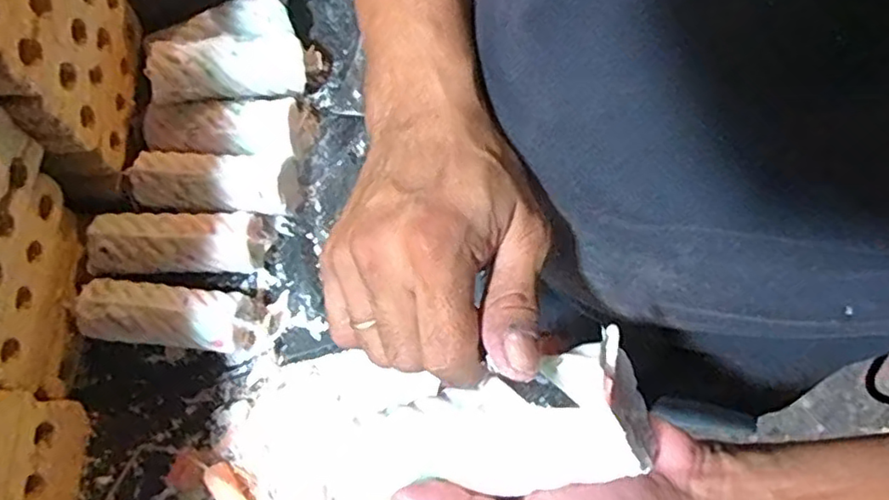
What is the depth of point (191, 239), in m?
0.537
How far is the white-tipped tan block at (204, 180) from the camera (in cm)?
56.5
